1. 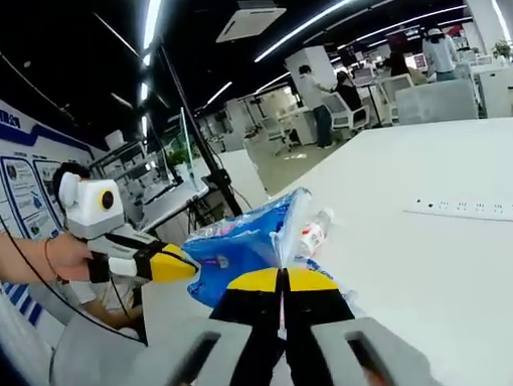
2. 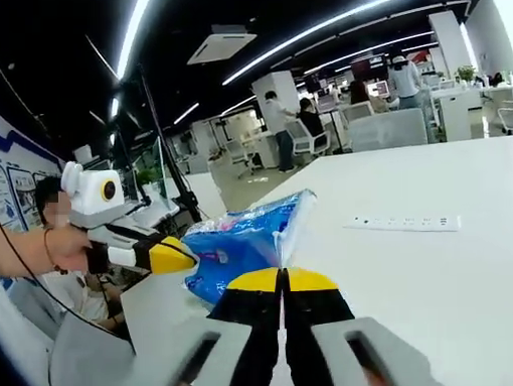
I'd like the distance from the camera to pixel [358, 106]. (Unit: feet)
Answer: 7.1
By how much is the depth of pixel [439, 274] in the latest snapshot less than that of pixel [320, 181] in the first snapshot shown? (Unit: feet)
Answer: 1.5
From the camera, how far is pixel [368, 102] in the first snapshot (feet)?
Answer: 9.9
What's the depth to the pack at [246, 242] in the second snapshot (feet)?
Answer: 0.5
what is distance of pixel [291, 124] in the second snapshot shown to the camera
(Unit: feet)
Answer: 10.2
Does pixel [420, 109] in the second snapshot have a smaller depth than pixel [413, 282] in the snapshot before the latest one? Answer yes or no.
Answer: No
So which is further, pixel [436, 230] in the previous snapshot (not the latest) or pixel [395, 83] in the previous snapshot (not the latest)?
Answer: pixel [395, 83] in the previous snapshot (not the latest)
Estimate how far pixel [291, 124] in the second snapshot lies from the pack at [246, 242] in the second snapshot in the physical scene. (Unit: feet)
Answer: 10.4
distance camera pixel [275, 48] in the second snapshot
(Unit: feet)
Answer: 12.4
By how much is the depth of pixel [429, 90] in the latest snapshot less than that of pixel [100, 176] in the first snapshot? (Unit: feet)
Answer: 7.9
